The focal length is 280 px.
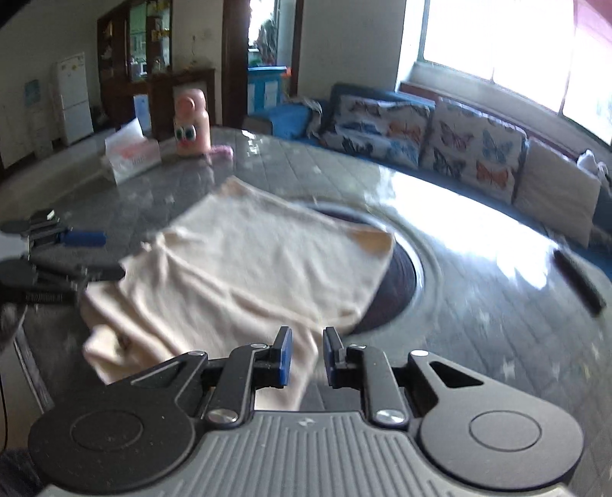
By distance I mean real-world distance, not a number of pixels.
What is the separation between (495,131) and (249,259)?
5.668 feet

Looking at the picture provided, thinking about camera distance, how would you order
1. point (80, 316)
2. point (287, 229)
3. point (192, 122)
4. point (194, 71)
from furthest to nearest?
point (194, 71), point (192, 122), point (287, 229), point (80, 316)

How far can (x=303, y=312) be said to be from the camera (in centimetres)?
28.9

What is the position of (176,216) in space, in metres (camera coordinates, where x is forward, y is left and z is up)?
(0.405, 0.201, 0.076)

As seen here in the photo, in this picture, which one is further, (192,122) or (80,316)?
(192,122)

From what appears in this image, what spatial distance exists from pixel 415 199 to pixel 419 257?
0.591 ft

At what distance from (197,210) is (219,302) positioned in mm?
193

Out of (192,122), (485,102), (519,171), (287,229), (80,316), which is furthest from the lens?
(485,102)

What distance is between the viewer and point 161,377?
0.07 m

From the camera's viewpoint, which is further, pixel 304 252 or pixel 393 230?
pixel 393 230

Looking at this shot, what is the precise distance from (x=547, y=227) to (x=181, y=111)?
6.157ft

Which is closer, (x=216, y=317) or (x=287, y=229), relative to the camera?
(x=216, y=317)

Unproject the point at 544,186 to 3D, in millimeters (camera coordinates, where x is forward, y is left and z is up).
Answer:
(1223, -1453, 482)

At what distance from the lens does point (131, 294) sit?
0.868ft

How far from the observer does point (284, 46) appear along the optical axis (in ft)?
11.06

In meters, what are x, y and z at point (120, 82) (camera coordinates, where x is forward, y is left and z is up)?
(3.023, 2.905, 2.865)

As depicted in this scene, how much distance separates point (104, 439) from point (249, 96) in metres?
3.53

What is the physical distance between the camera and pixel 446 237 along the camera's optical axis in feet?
1.36

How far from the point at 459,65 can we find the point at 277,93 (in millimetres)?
2403

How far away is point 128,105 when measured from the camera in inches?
122.94

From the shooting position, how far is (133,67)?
117.45 inches

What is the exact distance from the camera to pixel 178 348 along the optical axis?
0.22m

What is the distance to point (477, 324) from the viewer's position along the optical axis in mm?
289
